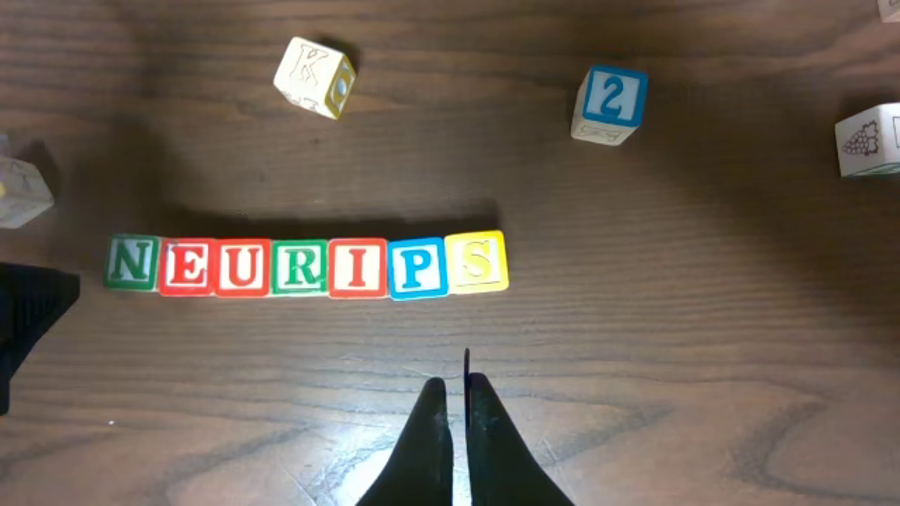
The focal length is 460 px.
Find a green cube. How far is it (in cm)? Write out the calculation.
Location: (132, 257)
Edges: (130, 290), (134, 236)
Apparent span = sqrt((134 - 130)^2 + (290 - 236)^2) = 54 px
Actual span ≈ 2.9 cm
Depth = focal length * actual span / apparent span = 460 * 2.9 / 54 = 24.7 cm
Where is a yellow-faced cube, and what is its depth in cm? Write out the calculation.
Location: (476, 248)
Edges: (473, 232), (480, 291)
Apparent span = sqrt((480 - 473)^2 + (291 - 232)^2) = 59 px
Actual span ≈ 3.0 cm
Depth = focal length * actual span / apparent span = 460 * 3.0 / 59 = 23.4 cm
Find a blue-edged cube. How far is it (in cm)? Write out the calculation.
Location: (416, 257)
Edges: (415, 239), (419, 298)
Apparent span = sqrt((419 - 415)^2 + (298 - 239)^2) = 59 px
Actual span ≈ 3.0 cm
Depth = focal length * actual span / apparent span = 460 * 3.0 / 59 = 23.4 cm
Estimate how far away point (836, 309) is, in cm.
24.7
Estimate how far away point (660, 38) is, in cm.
26.5
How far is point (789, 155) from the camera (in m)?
0.255
